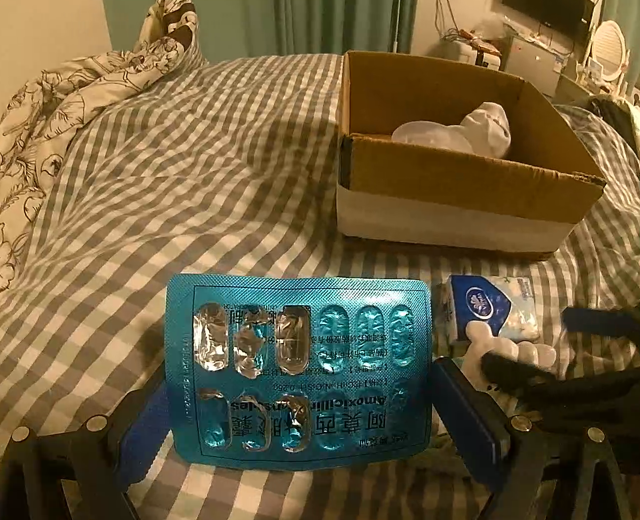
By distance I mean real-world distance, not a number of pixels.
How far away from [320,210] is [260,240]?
75mm

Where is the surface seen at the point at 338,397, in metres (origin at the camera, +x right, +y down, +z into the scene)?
(0.006, 0.045, 0.095)

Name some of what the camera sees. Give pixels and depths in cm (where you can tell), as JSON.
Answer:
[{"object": "checked bed sheet", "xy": [201, 167], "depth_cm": 28.0}, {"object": "floral quilt", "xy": [21, 143]}]

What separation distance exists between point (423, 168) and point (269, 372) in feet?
0.480

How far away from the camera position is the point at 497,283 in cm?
20.4

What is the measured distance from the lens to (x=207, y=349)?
0.296 ft

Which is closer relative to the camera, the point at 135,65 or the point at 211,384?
the point at 211,384

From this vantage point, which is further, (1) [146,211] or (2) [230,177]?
(2) [230,177]

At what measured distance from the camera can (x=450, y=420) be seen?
0.085m

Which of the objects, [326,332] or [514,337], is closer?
[326,332]

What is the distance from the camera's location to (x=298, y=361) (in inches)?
3.71

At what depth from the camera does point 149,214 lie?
18.7 cm

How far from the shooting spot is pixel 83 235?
15.5 cm

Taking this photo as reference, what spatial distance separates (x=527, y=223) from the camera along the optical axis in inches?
7.79

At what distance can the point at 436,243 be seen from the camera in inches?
9.12

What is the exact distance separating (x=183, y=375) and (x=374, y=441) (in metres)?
0.070

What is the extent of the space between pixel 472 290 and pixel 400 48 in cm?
218.9

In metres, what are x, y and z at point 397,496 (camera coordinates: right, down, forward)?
(0.041, 0.121, 0.119)
